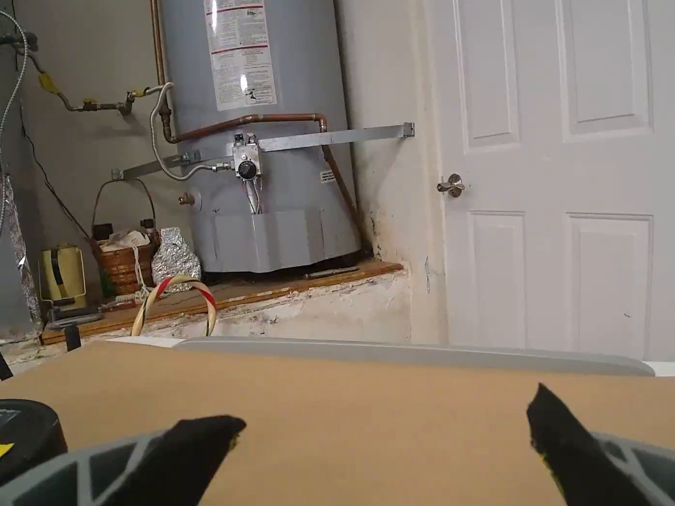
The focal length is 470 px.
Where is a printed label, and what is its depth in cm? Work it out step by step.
Location: (238, 42)
Opposite edges: (208, 50), (269, 42)
Apparent span = sqrt((269 - 208)**2 + (50 - 42)**2) = 62 px
True span ~ 19.2 cm
Depth = focal length * true span / apparent span = 470 * 19.2 / 62 = 145.5 cm
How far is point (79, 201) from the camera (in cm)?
165.2
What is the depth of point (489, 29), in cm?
118.0
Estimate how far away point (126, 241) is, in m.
1.47
